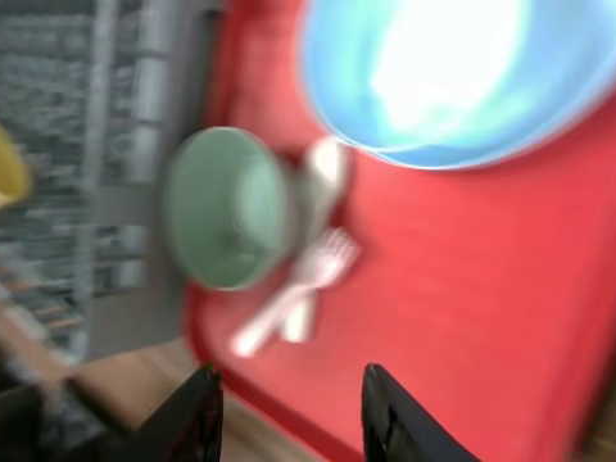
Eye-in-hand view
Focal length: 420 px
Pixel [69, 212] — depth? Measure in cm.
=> 47.6 cm
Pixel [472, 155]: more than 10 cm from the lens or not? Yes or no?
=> yes
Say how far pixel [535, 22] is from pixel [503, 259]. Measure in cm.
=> 12.8 cm
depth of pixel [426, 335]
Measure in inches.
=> 10.6 in
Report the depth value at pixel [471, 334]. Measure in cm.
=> 25.5 cm
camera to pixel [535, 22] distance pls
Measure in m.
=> 0.221 m
